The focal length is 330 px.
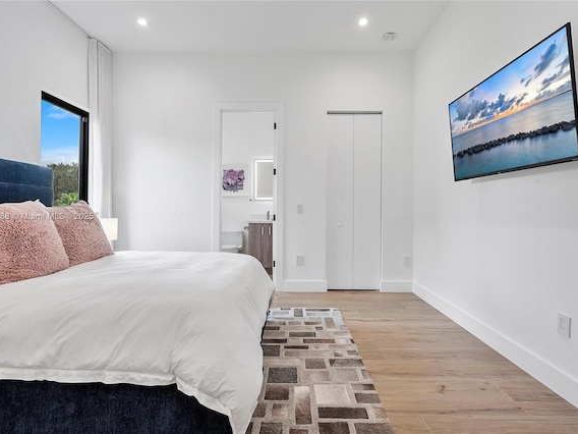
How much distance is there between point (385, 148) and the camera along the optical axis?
4141 millimetres

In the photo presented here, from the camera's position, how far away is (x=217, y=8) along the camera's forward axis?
127 inches

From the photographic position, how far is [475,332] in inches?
105

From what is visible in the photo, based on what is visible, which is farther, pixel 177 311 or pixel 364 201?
pixel 364 201

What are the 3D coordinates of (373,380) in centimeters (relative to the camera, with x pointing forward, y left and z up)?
(196, -51, -98)

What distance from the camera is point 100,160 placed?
12.7 feet

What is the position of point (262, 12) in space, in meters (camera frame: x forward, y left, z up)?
(3.28, 0.27, 2.04)

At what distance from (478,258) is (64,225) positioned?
3.14 m

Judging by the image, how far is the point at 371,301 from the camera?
371 centimetres

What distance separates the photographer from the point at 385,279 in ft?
13.6

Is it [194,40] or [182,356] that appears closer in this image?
[182,356]

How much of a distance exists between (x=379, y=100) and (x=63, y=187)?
378cm

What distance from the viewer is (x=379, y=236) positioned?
4180 millimetres

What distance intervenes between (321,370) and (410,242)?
2.54 metres

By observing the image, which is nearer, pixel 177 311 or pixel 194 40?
pixel 177 311

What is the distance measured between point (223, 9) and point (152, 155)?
1899mm

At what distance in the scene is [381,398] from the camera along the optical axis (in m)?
1.77

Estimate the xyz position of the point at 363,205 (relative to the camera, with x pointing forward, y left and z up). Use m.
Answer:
(4.19, -0.96, 0.15)

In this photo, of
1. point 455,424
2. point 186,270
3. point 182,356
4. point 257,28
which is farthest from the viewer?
point 257,28

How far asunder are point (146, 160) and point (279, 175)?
170 centimetres

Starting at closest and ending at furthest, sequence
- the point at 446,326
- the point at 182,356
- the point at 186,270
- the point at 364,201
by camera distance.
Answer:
the point at 182,356 → the point at 186,270 → the point at 446,326 → the point at 364,201

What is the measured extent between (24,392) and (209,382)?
80 centimetres

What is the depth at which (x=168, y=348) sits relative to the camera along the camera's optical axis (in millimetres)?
1270
